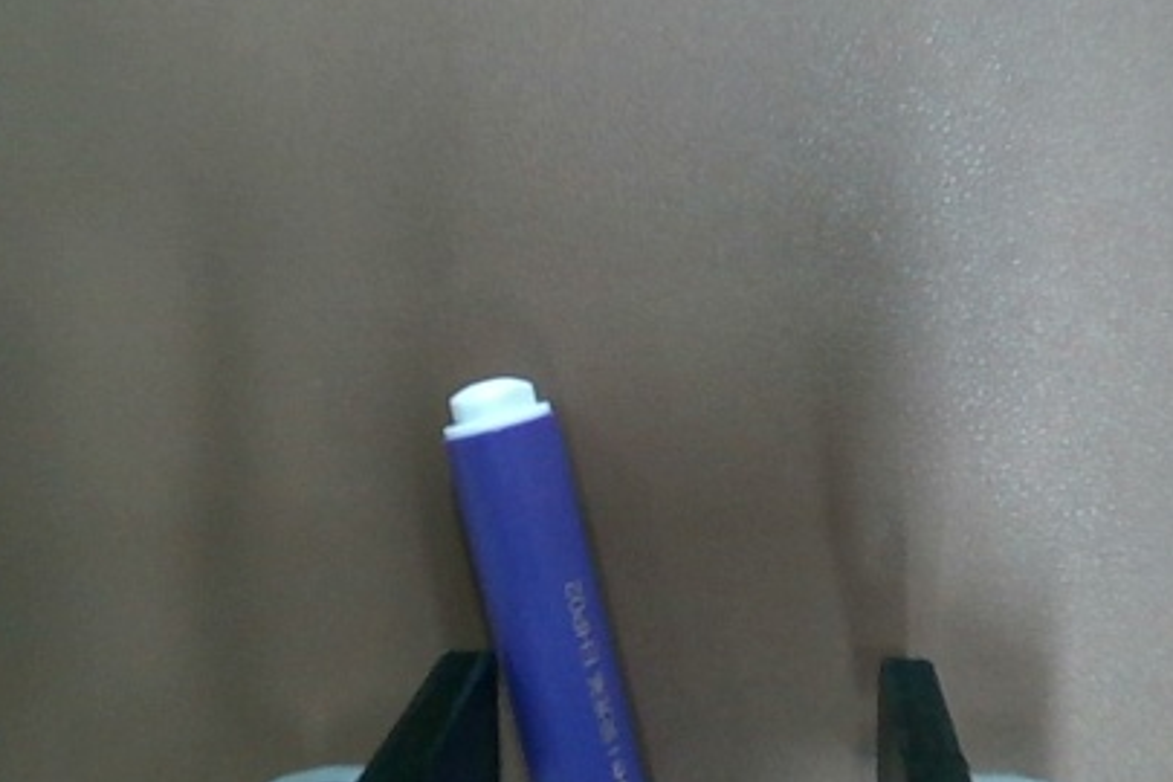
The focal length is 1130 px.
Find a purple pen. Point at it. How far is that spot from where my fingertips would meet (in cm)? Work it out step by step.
Where the fingertips would meet: pixel (685, 715), depth ≈ 16.4 cm
Purple pen: pixel (511, 473), depth ≈ 15.4 cm
Ahead = object depth - fingertip depth = 15.4 - 16.4 = -1.0 cm
Right of the fingertips ≈ -2.3 cm
Down from the fingertips ≈ -3.7 cm
Distance = √(ahead² + right² + down²) = √((-1.0)² + (-2.3)² + (-3.7)²) = 4.5 cm
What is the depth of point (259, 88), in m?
0.164
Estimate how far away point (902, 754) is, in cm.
13.1
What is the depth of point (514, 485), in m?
0.154
